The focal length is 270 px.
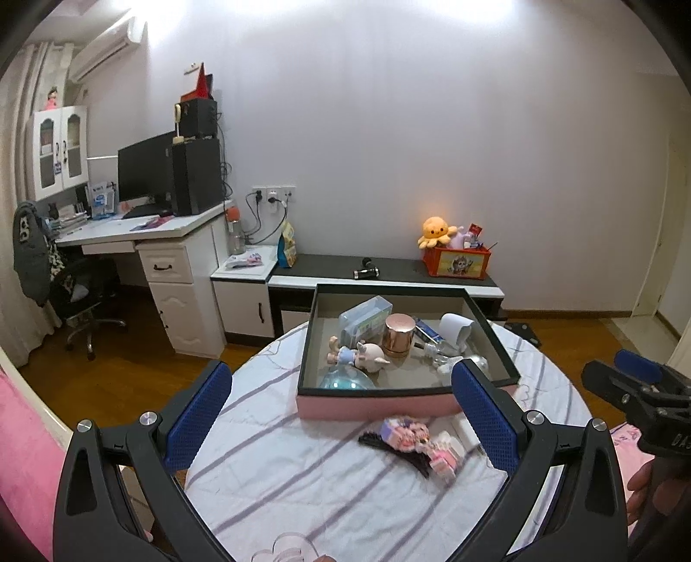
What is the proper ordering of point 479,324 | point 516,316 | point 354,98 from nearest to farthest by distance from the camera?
point 479,324
point 354,98
point 516,316

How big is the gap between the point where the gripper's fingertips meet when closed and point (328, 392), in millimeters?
161

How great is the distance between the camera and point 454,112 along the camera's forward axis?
109.9 cm

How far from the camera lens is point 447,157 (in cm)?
122.1

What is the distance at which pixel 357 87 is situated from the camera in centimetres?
108.5

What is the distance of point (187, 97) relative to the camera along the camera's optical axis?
0.892 m

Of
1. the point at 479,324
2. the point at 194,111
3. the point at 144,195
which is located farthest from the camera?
the point at 144,195

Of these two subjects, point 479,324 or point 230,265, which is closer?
point 479,324

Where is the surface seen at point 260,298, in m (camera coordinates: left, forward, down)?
(0.378, 1.240, 0.069)

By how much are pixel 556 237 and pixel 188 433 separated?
2.024 metres

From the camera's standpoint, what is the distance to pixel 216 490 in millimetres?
192

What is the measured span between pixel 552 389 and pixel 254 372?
46.2cm

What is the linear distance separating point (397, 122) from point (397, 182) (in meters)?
0.328

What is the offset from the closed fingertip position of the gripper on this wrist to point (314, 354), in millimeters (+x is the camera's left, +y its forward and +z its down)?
(36, 248, 67)

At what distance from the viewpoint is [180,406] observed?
7.0cm

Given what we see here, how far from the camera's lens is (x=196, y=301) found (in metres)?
1.098

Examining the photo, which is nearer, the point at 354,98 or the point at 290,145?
the point at 354,98

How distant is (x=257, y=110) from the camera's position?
1.157 meters

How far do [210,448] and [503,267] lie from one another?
1.765 m

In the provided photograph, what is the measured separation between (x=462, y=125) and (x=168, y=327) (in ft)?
6.218

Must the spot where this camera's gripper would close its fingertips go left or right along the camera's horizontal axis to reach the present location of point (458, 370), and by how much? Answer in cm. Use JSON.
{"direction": "right", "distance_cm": 5.1}

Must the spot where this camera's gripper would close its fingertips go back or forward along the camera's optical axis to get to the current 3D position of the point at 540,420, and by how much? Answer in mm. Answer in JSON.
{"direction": "back", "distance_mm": 73}

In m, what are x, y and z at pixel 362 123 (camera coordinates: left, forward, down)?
(-0.120, 1.178, -0.816)

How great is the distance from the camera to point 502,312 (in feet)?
4.021

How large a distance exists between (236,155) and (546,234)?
1982 mm

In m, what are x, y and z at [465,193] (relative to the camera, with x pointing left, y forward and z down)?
(-0.702, 1.303, -0.507)

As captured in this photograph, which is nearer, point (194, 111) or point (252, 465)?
point (252, 465)
